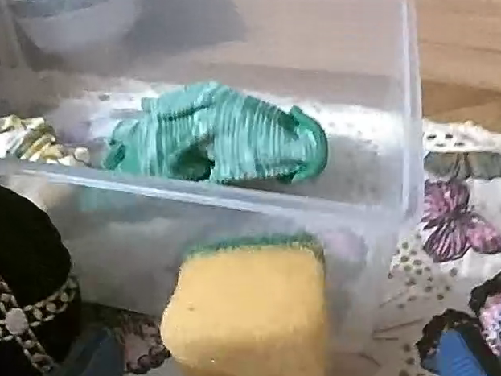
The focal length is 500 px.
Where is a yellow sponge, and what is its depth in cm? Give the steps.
Position in the image: (245, 318)
Endpoints: (163, 338), (327, 331)
Span in the image = √((327 − 163)² + (338 − 331)²) = 164 px
Physical span ≈ 3.9 cm
Distance from the camera = focal length × physical span / span in the image = 500 × 3.9 / 164 = 11.9 cm
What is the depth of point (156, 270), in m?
0.16
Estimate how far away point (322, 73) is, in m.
0.27
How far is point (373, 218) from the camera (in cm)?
12.1
